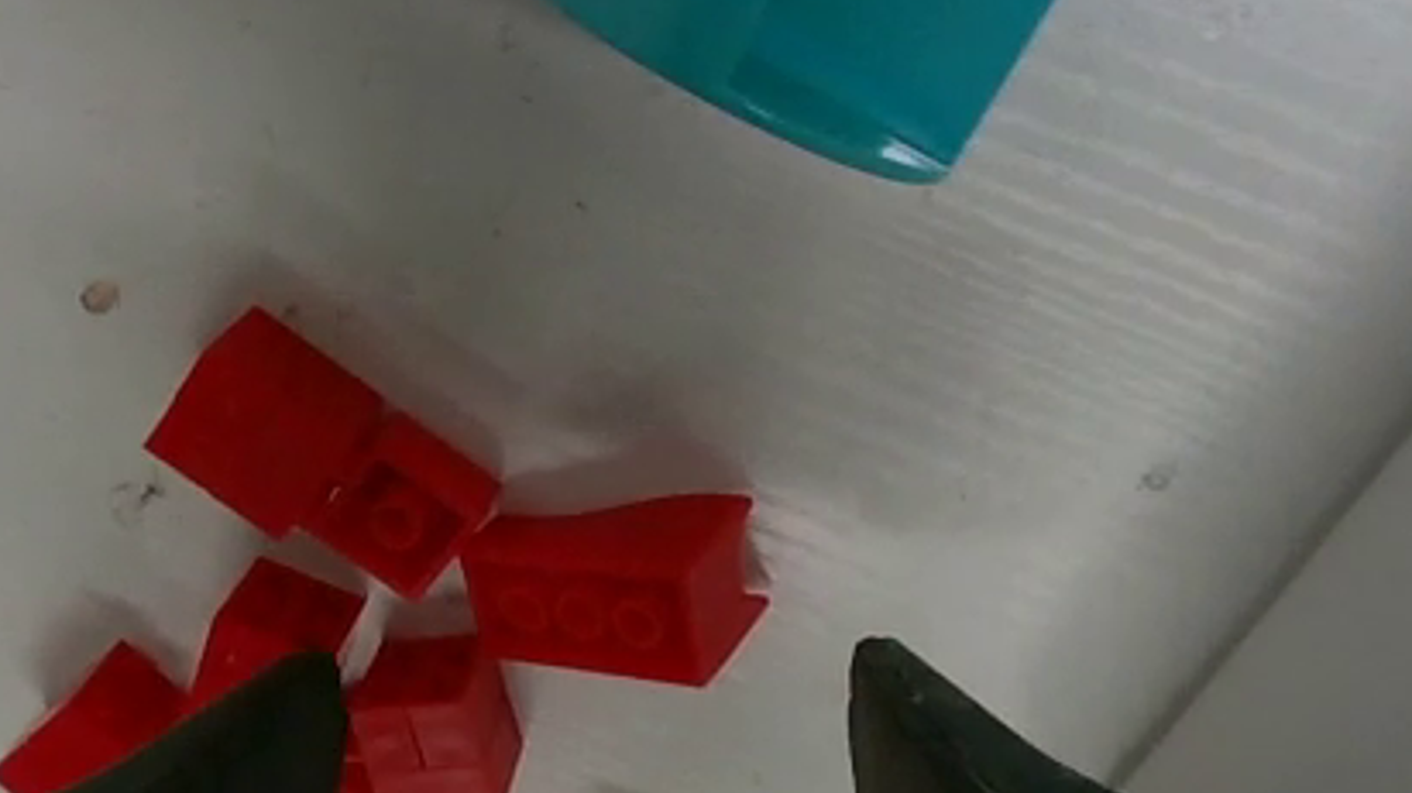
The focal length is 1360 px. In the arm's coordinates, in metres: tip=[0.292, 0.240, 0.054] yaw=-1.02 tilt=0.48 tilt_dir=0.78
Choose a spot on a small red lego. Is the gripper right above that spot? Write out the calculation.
Small red lego: pixel (623, 592)
Where the gripper would land: (610, 620)
Offset right in the image ≈ 0.002 m
Offset up in the image ≈ 0.003 m
Image right, in the arm's axes = (cos(yaw), sin(yaw)) = (cos(-1.02), sin(-1.02)) = (0.523, -0.852)
Image up, in the arm's axes = (-sin(yaw), cos(yaw)) = (0.852, 0.523)
Move = offset right * image right + offset up * image up = 0.002 * (0.523, -0.852) + 0.003 * (0.852, 0.523) = (0.004, 0.000) m
Goal = tip + move = (0.292, 0.240) + (0.004, 0.000) = (0.296, 0.240) m
Distance to move = sqrt(0.004^2 + 0.000^2) = 0.004 m
Lined up (within 0.02 m)? 0.004 < 0.02, so yes
